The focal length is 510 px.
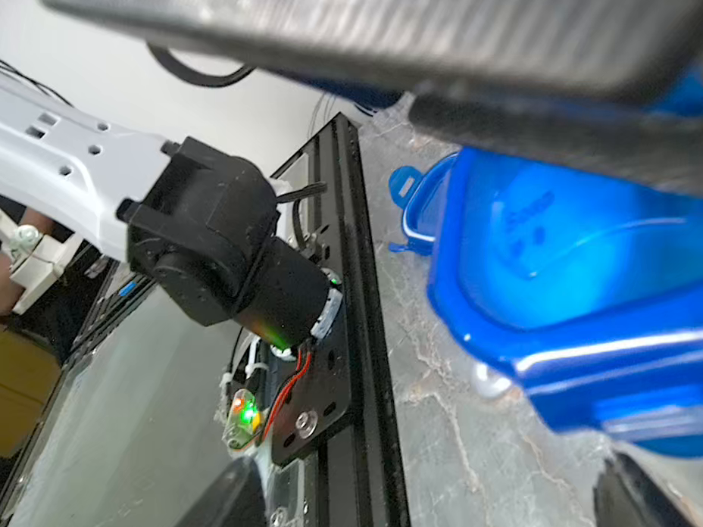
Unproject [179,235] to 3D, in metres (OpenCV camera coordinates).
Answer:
(-0.098, -0.018, 0.320)

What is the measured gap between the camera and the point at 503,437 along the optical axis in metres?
0.246

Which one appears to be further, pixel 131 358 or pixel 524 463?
pixel 131 358

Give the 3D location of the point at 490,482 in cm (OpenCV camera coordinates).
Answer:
(6.5, 9.2, 24.0)

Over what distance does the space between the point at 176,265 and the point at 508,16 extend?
0.311 m

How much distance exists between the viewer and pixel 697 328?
6.4cm

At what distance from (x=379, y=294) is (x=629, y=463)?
0.295m

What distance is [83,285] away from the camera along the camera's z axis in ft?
4.166

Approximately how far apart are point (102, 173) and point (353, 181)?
247 millimetres

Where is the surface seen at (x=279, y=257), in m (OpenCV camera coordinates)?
(-0.047, -0.006, 0.368)

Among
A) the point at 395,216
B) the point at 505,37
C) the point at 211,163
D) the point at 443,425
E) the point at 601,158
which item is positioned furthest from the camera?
the point at 395,216

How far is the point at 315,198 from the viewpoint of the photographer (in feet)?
1.778

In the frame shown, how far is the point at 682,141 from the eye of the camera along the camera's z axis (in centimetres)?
6.5

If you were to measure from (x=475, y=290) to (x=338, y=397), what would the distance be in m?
0.249

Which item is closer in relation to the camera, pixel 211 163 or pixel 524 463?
pixel 524 463

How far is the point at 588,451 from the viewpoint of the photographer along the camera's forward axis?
21.1cm

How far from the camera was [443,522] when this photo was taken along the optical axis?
24.9 cm

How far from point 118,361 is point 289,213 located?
0.309 m

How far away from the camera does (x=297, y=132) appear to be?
2.212ft

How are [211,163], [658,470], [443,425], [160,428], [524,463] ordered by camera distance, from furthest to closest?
[160,428] > [211,163] > [443,425] > [524,463] > [658,470]

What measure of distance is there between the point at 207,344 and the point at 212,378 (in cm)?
5.2

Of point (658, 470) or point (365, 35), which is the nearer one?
point (365, 35)

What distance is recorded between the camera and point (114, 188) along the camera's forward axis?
315 mm
